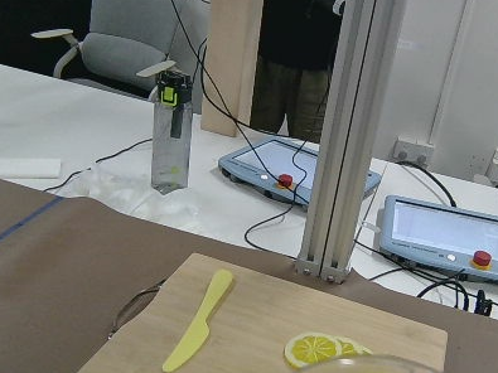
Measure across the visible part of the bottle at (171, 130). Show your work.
Actual size ≈ 6.7 cm
Opposite edges: (153, 130), (190, 132)
Size in pixels = √((190 - 153)² + (132 - 130)²) = 37 px
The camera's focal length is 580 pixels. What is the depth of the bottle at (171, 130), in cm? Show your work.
Depth = focal length × actual size / size in pixels = 580 × 6.7 / 37 = 105.0 cm
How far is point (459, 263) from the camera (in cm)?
100.1
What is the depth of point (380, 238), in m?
1.041
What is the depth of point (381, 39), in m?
0.619
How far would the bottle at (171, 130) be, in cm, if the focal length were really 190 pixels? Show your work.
Depth = focal length × actual size / size in pixels = 190 × 6.7 / 37 = 34.4 cm
